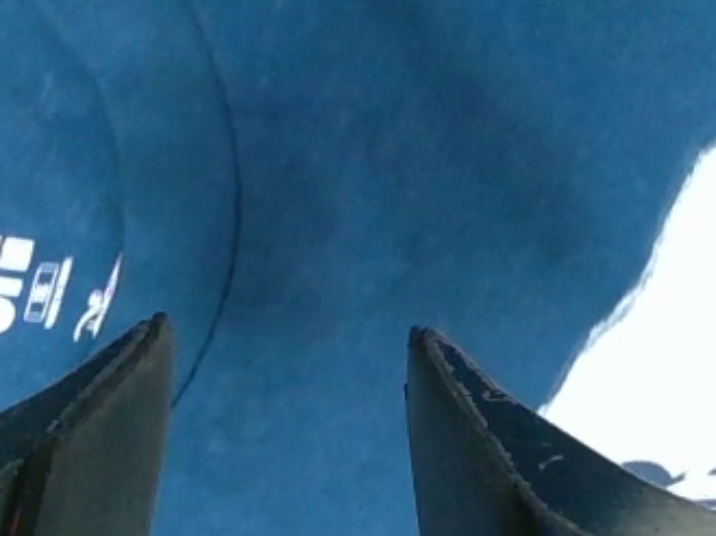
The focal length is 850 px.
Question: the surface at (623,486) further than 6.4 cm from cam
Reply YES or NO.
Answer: YES

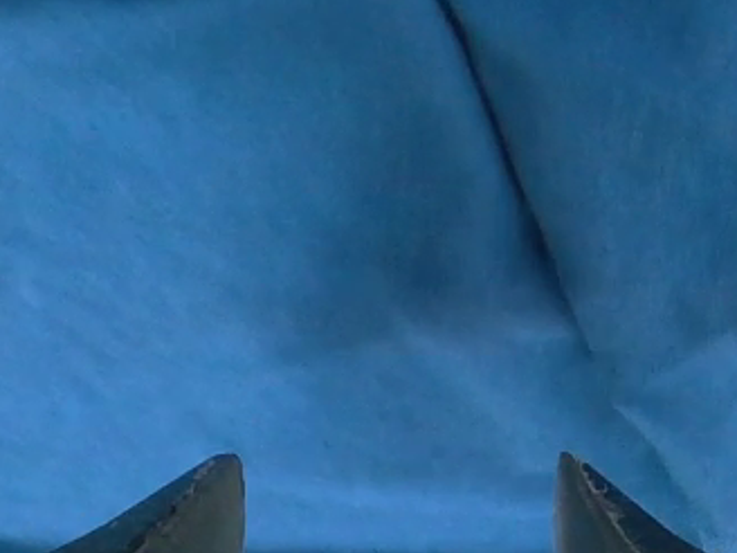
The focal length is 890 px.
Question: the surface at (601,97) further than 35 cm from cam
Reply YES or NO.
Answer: NO

